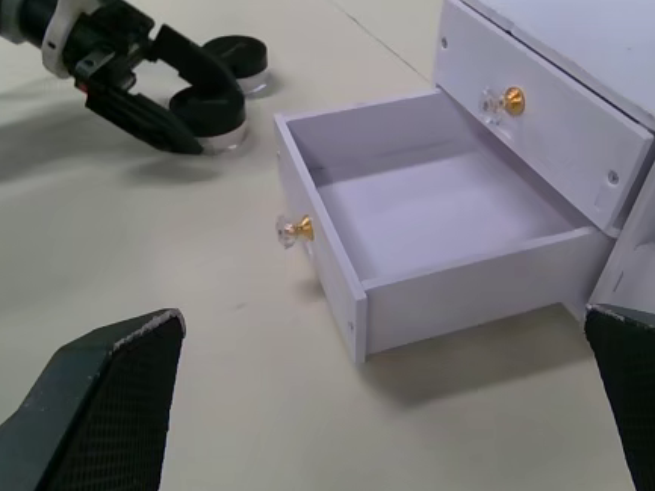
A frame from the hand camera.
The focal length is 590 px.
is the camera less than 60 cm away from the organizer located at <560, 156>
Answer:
yes
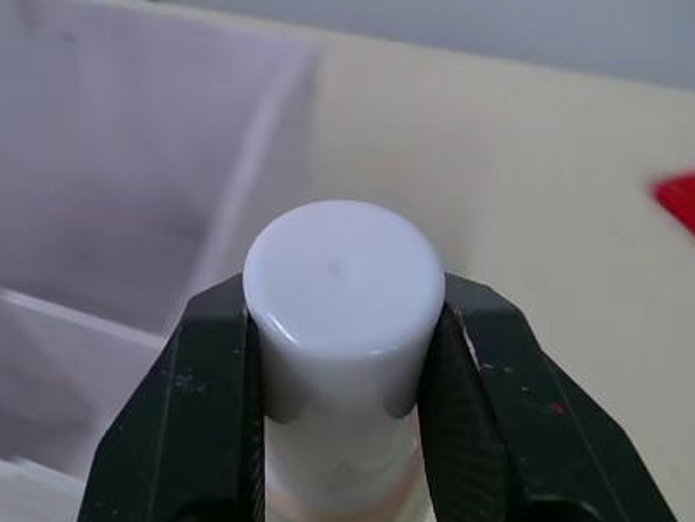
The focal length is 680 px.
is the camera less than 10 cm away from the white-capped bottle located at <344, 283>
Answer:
yes
